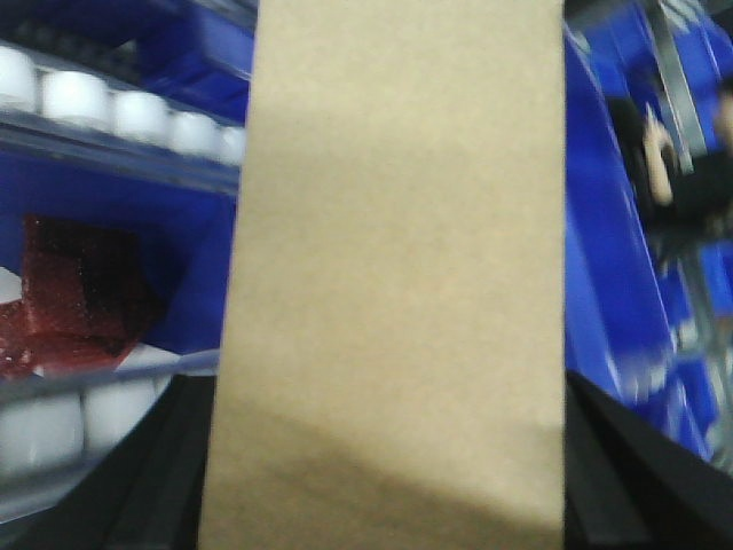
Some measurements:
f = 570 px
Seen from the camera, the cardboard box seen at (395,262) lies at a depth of 89 mm.
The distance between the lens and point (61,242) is 719 mm.
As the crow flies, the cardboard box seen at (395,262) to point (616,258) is 834 mm.
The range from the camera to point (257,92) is 96 mm.
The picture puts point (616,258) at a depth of 839 mm.
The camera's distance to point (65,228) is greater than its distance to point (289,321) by 644 mm.
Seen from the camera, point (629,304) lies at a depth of 832 mm.
